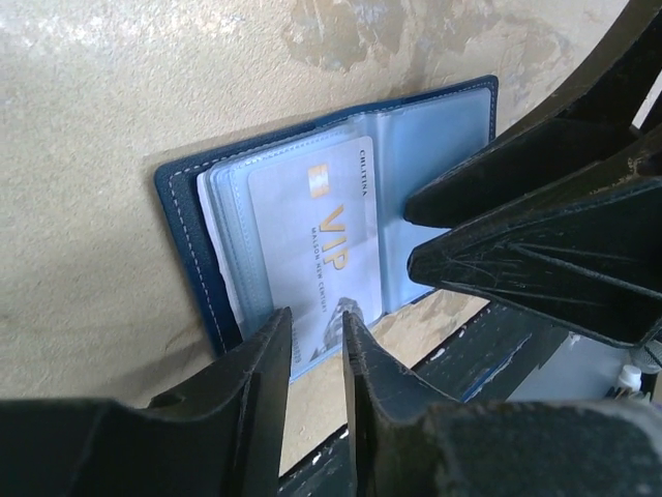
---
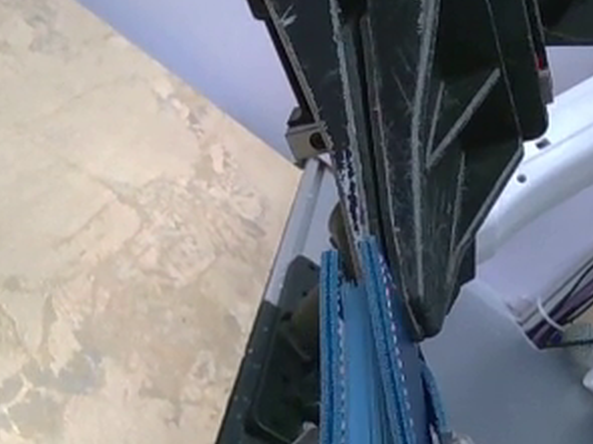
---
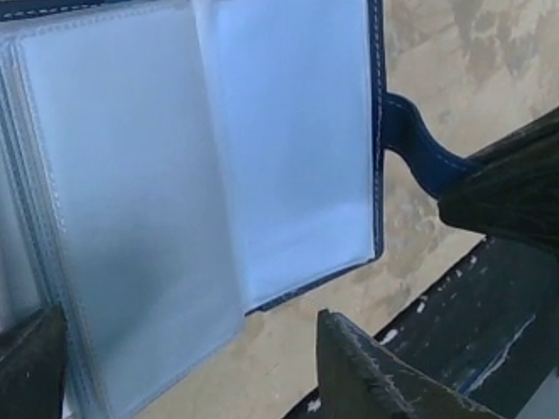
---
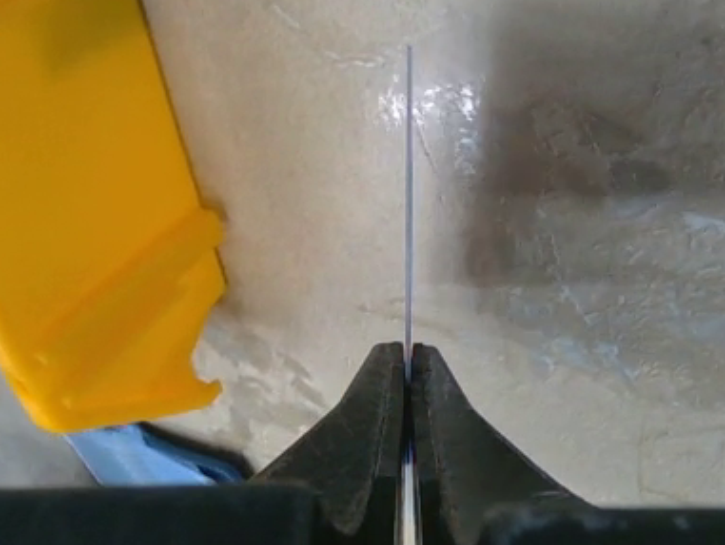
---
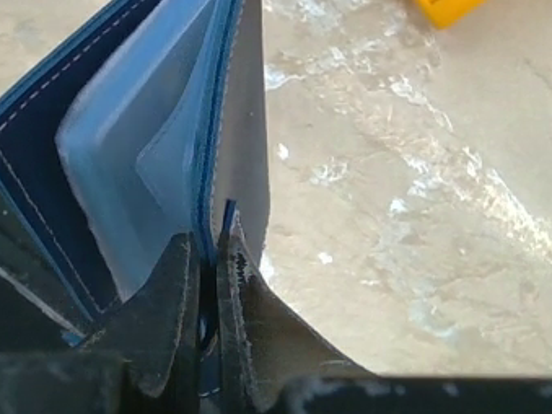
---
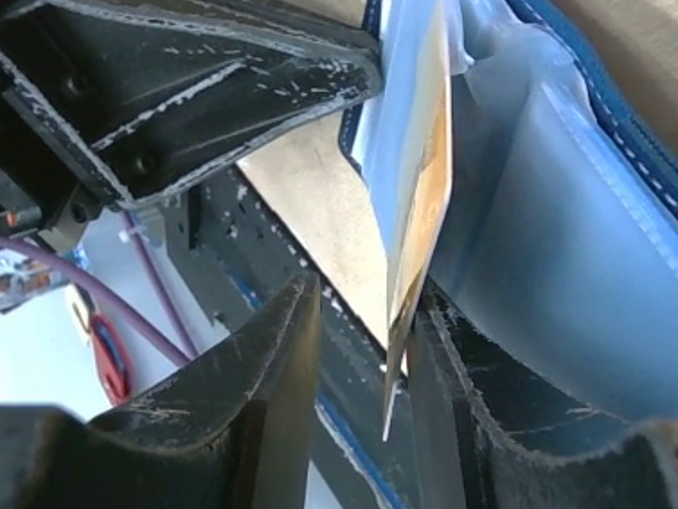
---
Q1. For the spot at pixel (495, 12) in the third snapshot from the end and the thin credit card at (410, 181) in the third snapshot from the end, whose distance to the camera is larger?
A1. thin credit card at (410, 181) in the third snapshot from the end

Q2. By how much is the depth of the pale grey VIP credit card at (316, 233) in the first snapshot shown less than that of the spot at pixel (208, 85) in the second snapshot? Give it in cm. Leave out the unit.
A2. 62.0

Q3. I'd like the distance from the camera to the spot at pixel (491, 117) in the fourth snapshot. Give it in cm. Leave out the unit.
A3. 16.0

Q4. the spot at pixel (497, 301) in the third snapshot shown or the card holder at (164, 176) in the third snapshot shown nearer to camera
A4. card holder at (164, 176) in the third snapshot shown

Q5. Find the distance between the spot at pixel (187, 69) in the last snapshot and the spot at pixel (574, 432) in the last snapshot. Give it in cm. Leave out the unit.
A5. 14.8

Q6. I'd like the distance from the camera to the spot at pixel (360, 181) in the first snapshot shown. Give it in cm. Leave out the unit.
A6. 15.7

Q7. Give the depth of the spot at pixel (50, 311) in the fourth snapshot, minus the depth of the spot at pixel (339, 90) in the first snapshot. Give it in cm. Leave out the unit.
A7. 3.4

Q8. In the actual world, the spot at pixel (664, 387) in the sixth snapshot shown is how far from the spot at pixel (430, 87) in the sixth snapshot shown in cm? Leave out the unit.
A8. 7.5

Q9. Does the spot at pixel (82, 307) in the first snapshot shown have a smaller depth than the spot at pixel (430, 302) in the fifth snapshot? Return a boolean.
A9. True

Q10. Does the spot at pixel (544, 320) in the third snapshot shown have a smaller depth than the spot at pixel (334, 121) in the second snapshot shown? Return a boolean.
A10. False

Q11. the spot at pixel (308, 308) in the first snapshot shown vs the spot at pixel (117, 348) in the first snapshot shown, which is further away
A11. spot at pixel (308, 308) in the first snapshot shown

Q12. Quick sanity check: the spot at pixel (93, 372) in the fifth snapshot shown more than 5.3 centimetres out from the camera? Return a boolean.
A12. False

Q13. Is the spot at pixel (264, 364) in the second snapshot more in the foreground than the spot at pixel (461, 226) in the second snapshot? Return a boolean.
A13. False

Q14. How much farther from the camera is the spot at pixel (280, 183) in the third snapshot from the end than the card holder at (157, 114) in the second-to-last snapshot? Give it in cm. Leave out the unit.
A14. 7.7

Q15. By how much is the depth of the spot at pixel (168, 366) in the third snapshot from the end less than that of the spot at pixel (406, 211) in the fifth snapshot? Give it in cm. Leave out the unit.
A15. 16.2

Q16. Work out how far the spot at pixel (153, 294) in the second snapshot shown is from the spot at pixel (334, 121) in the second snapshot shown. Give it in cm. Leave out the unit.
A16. 34.2

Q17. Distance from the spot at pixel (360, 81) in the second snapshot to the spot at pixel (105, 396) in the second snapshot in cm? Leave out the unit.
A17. 28.8

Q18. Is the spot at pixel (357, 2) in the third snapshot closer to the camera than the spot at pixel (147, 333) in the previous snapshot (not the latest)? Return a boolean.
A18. False

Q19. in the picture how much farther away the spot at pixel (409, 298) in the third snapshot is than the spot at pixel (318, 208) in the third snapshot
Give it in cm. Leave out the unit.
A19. 8.5

